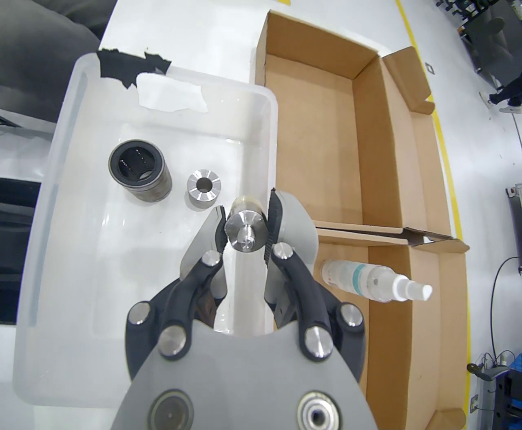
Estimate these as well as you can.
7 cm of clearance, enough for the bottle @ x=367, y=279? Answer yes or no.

yes

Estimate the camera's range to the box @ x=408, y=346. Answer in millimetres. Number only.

246

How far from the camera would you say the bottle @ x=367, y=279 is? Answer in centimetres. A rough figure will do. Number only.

21

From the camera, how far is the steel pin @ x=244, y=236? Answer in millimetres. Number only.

106

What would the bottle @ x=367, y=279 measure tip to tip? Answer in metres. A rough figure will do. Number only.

0.13

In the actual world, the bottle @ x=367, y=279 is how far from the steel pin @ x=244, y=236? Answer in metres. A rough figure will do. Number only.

0.18

